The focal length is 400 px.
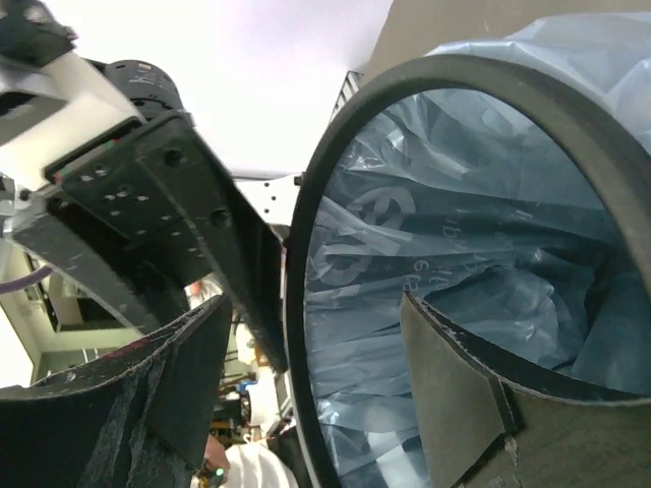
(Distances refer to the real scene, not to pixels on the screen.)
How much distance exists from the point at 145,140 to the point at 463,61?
0.12 m

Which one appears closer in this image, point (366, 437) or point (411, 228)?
point (366, 437)

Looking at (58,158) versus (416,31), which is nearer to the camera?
(58,158)

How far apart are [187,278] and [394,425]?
13.5cm

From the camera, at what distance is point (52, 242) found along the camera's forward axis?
0.16 m

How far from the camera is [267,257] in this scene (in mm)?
217

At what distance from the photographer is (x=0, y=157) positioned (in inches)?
5.96

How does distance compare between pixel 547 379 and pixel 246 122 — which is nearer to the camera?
pixel 547 379

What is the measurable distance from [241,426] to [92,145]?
1.13 m

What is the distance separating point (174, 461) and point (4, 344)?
18.329ft

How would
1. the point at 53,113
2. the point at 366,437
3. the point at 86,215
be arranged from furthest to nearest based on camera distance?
the point at 366,437
the point at 86,215
the point at 53,113

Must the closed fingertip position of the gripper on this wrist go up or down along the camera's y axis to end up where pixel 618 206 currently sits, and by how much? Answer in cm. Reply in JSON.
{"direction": "up", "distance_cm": 2.9}

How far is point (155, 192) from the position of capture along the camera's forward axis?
0.18 m

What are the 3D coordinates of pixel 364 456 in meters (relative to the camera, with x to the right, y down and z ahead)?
(0.019, 0.102, 0.192)

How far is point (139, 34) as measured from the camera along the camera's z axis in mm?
618

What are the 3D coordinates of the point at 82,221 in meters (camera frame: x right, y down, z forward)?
(-0.105, -0.011, 0.170)

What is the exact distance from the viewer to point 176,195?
0.17 metres

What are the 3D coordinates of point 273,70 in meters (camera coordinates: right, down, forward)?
(-0.095, -0.320, 0.719)

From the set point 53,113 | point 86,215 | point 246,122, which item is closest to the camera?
point 53,113

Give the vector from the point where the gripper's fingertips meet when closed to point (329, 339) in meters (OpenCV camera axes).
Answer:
(0.006, 0.031, 0.074)

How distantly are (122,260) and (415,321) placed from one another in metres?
0.14

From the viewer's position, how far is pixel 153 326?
0.612ft

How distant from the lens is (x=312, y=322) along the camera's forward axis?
22.4 centimetres

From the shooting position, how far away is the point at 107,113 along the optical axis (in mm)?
155

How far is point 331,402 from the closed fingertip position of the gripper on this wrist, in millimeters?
89

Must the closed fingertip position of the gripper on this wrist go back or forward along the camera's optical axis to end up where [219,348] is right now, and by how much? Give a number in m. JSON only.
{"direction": "back", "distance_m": 0.021}

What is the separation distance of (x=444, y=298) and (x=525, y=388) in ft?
0.56
